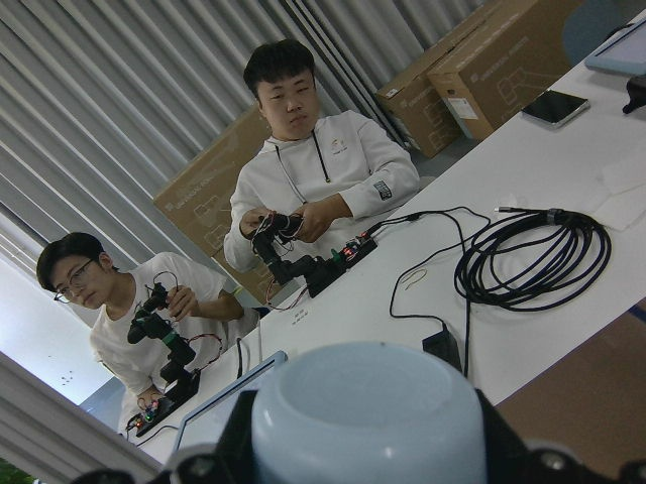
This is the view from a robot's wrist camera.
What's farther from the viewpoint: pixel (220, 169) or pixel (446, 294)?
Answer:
Pixel (220, 169).
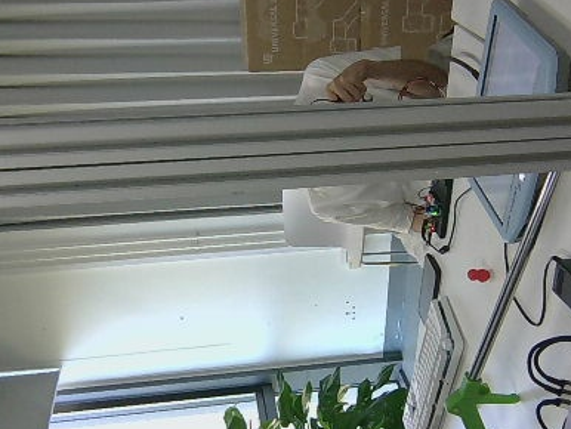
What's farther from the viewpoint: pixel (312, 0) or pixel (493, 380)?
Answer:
Pixel (312, 0).
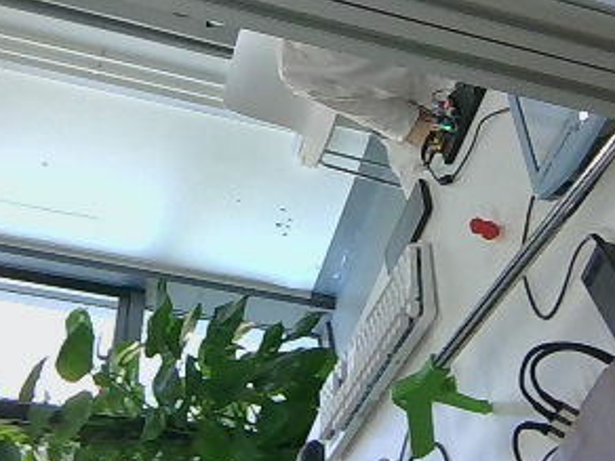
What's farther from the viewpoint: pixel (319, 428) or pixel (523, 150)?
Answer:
Pixel (319, 428).
